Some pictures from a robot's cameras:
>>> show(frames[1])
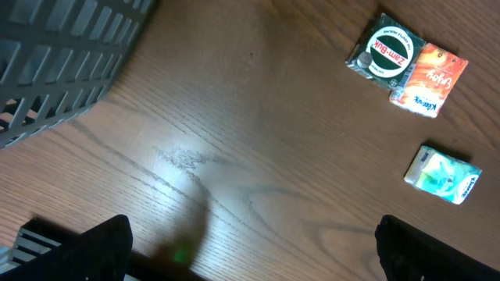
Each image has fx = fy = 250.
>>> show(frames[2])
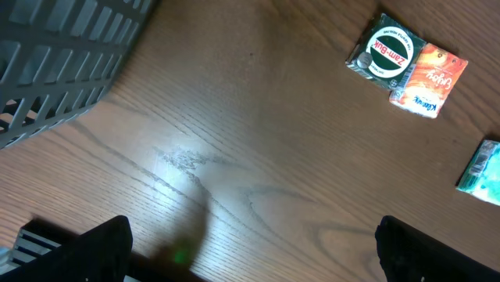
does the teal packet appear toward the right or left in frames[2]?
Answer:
right
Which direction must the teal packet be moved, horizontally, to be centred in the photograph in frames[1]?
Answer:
left
